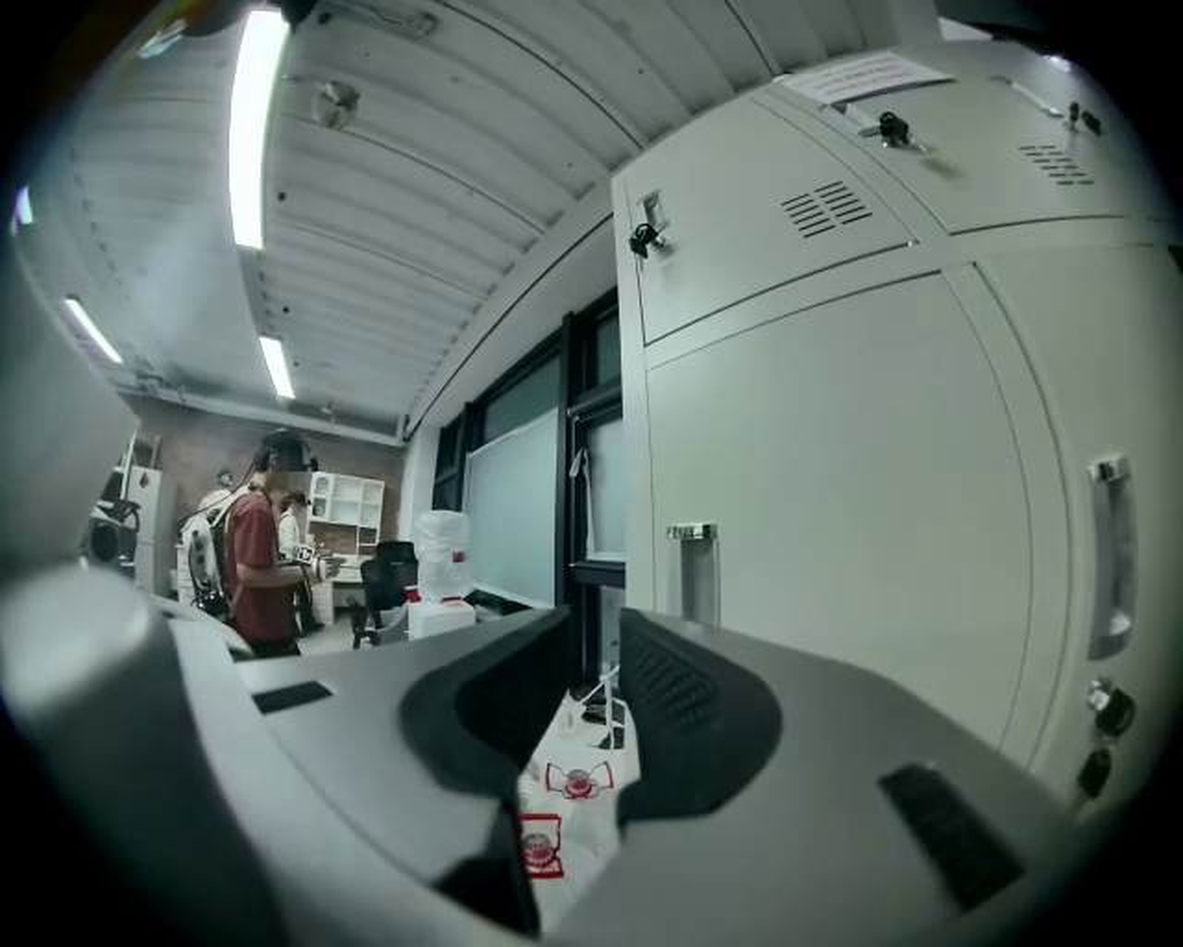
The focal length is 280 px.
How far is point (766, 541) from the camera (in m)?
0.166
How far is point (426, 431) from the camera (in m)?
3.381
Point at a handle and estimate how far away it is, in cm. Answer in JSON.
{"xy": [694, 563], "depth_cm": 19.9}
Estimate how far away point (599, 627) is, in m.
1.397
